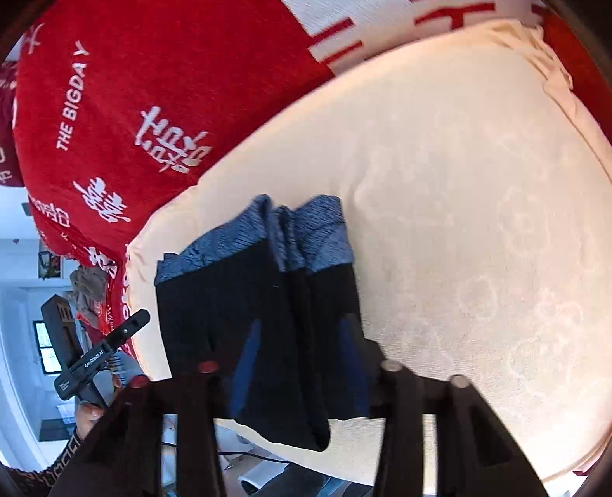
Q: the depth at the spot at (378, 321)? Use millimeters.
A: Approximately 178 millimeters
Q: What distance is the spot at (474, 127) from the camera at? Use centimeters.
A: Approximately 14.4 centimeters
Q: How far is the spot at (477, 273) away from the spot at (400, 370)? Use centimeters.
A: Approximately 11.4 centimeters
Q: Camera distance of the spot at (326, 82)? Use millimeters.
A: Approximately 231 millimeters
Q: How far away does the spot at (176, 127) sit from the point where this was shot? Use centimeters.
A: Approximately 27.5 centimeters
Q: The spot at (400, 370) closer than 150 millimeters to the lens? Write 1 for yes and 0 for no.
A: 1
